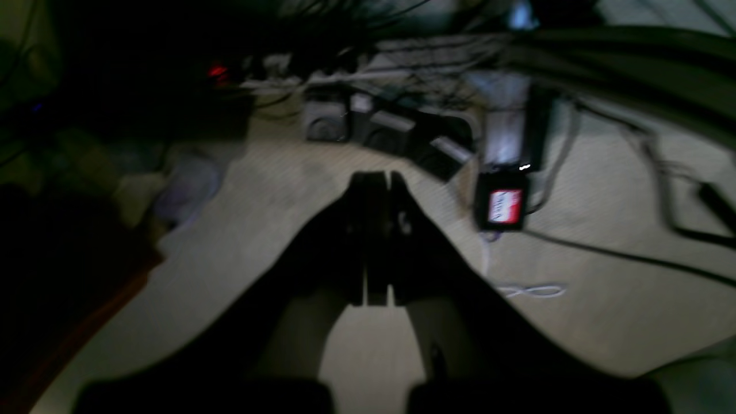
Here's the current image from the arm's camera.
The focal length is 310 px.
The surface at (582, 259) lies at a distance from the surface at (560, 218) of about seven centimetres.
Along the camera's viewing axis, the surface at (629, 247) is thirty-eight centimetres out.
The distance of the surface at (564, 204) from the surface at (650, 200) is about nine centimetres.
Measured point to point, the surface at (683, 211) and the surface at (601, 241) are nine centimetres apart.
The estimated depth of the surface at (650, 200) from the camera is thirty-five centimetres.
